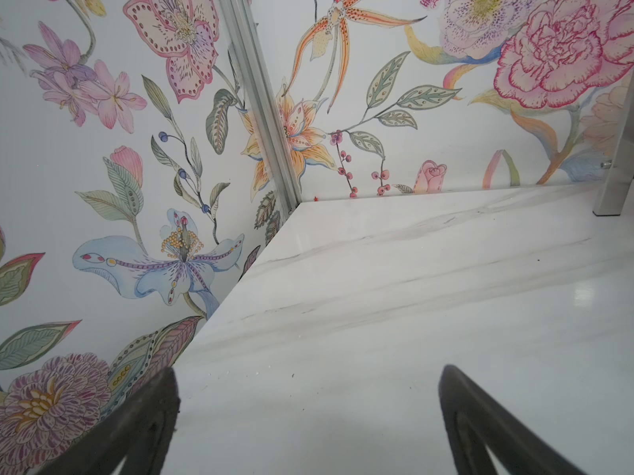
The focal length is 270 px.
the spot at pixel (190, 196) rearward offset from the spot at pixel (272, 333): 3.5 in
greater camera distance (the spot at pixel (127, 128), the spot at pixel (602, 388)): the spot at pixel (127, 128)
the spot at pixel (184, 366) depth estimate: 10.9 in
the spot at pixel (117, 235) depth value: 11.3 in
depth of the spot at pixel (123, 107): 11.4 in
3D distance between the spot at pixel (117, 235) and the spot at pixel (190, 196): 4.3 in
the spot at pixel (602, 388) to the spot at pixel (272, 333) dist: 10.1 in
direct distance the spot at pixel (123, 107)–the spot at pixel (184, 366): 10.8 in
